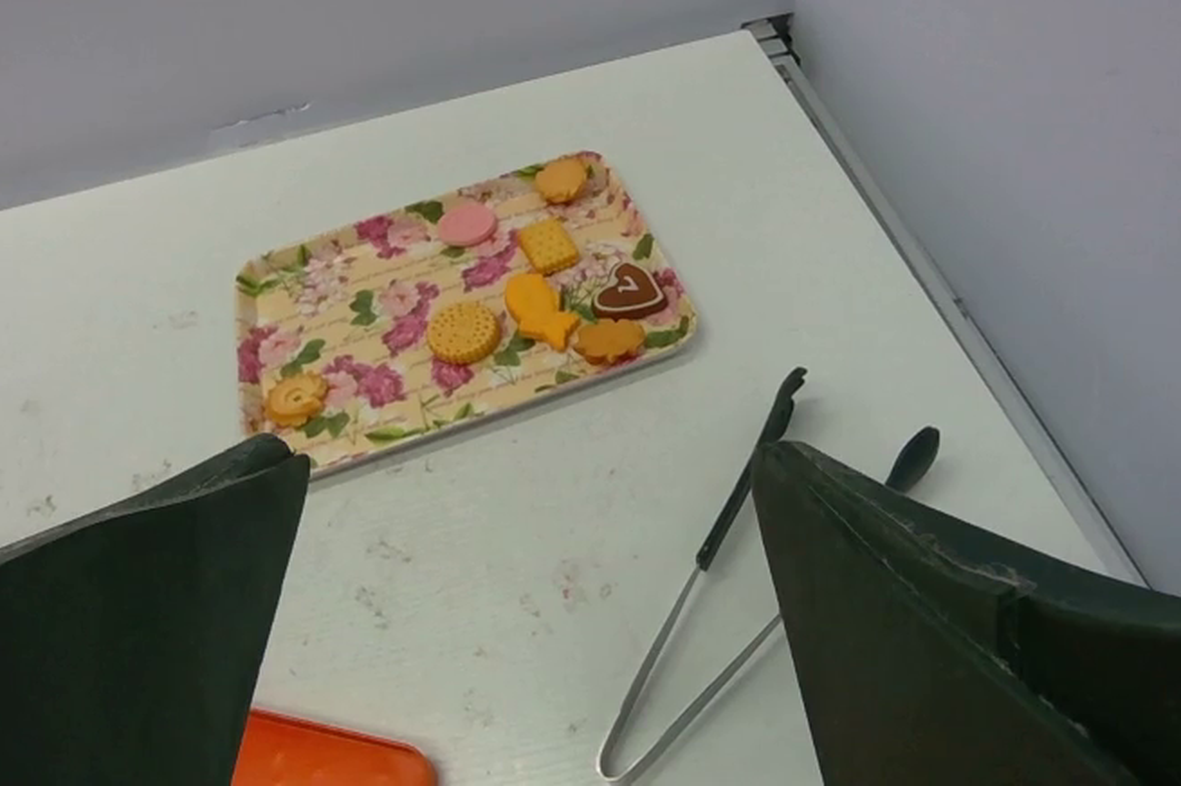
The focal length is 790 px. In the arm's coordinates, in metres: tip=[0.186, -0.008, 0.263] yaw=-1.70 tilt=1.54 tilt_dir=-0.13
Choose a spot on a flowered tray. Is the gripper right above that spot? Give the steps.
Flowered tray: pixel (359, 309)
Spot straight below the gripper: (633, 746)
Error right in the picture: about -0.174 m
Error up in the picture: about 0.294 m
Picture right, in the arm's axes = (cos(yaw), sin(yaw)) = (cos(-1.70), sin(-1.70)) = (-0.129, -0.992)
Picture up, in the arm's axes = (-sin(yaw), cos(yaw)) = (0.992, -0.129)
Move = error right * picture right + error up * picture up = -0.174 * (-0.129, -0.992) + 0.294 * (0.992, -0.129) = (0.314, 0.135) m
Goal = tip + move = (0.186, -0.008) + (0.314, 0.135) = (0.500, 0.127) m
Distance to move = sqrt(0.314^2 + 0.135^2) = 0.342 m
Lined up (within 0.02 m)? 0.342 >= 0.02, so no
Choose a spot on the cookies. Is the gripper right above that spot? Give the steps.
Cookies: pixel (464, 332)
Spot straight below the gripper: (633, 746)
Error right in the picture: about -0.092 m
Error up in the picture: about 0.250 m
Picture right, in the arm's axes = (cos(yaw), sin(yaw)) = (cos(-1.70), sin(-1.70)) = (-0.129, -0.992)
Picture up, in the arm's axes = (-sin(yaw), cos(yaw)) = (0.992, -0.129)
Move = error right * picture right + error up * picture up = -0.092 * (-0.129, -0.992) + 0.250 * (0.992, -0.129) = (0.260, 0.059) m
Goal = tip + move = (0.186, -0.008) + (0.260, 0.059) = (0.446, 0.051) m
Distance to move = sqrt(0.260^2 + 0.059^2) = 0.267 m
Lined up (within 0.02 m)? 0.267 >= 0.02, so no
